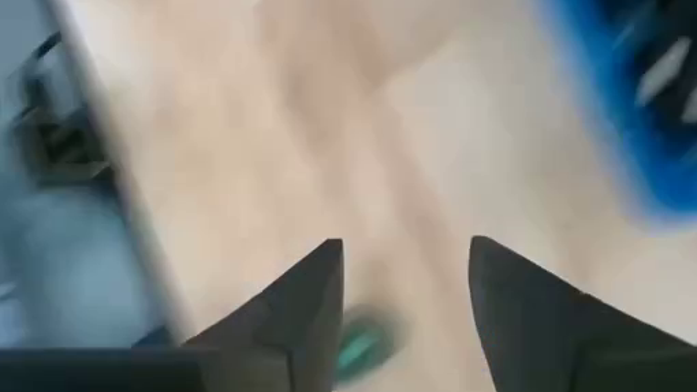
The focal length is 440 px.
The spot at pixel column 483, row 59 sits 7.5 in from the camera.
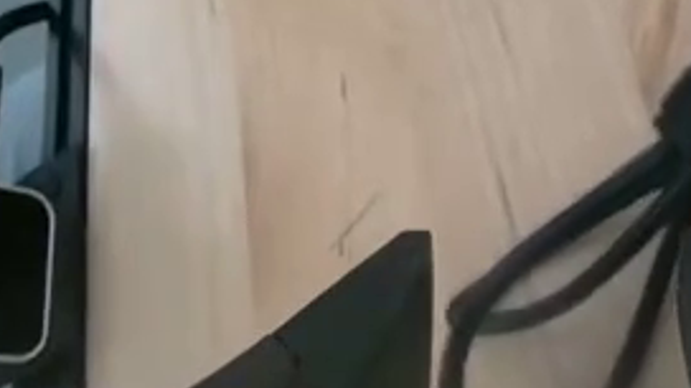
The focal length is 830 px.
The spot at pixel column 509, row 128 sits 5.8 in from the camera.
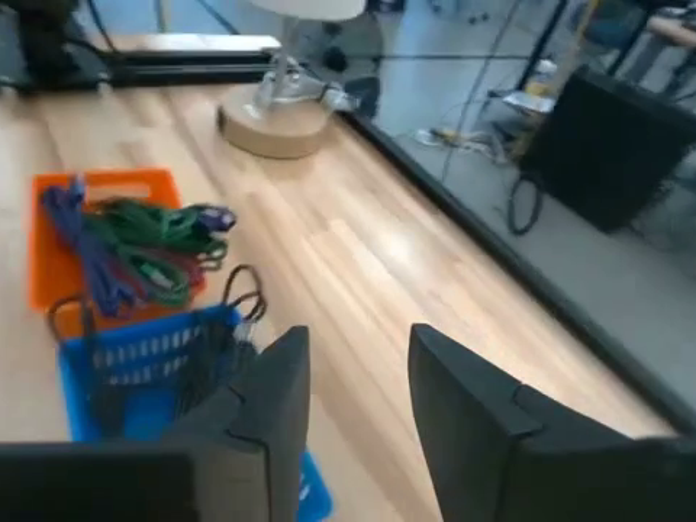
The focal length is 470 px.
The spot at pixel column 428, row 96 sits 125.8 in from the camera.
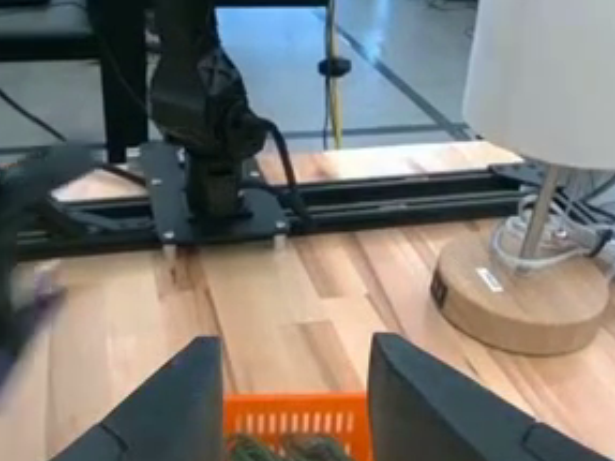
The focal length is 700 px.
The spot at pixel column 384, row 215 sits 28.4 in from the camera.
